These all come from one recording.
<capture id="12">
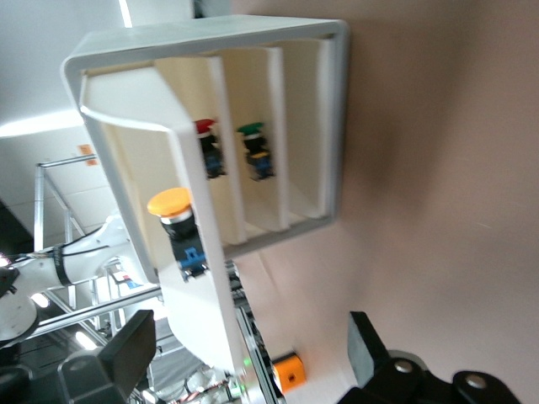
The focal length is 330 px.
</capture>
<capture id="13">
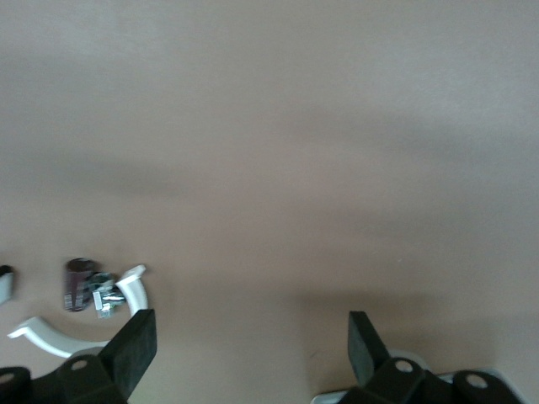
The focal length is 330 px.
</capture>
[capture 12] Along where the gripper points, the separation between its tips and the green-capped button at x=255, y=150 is 0.302 metres.
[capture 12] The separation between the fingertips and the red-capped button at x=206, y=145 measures 0.317 metres.
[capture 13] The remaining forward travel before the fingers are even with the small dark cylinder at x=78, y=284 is 0.219 metres.
